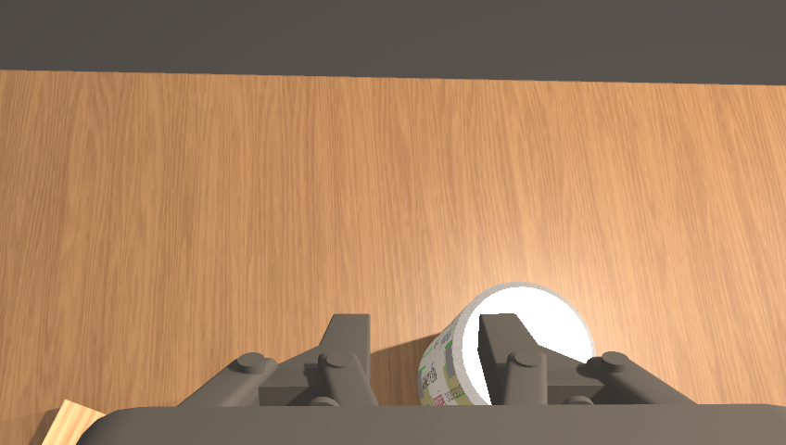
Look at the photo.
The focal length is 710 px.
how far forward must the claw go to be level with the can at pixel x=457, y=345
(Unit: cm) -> 17.7 centimeters.
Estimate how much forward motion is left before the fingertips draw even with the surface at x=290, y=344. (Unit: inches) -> 10.4 inches.
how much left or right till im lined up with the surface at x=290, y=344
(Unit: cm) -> Left by 6.4 centimeters.
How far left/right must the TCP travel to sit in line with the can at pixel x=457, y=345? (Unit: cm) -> Right by 2.9 centimeters.
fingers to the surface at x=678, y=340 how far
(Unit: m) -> 0.388 meters.
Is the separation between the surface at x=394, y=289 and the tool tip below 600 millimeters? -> Yes.
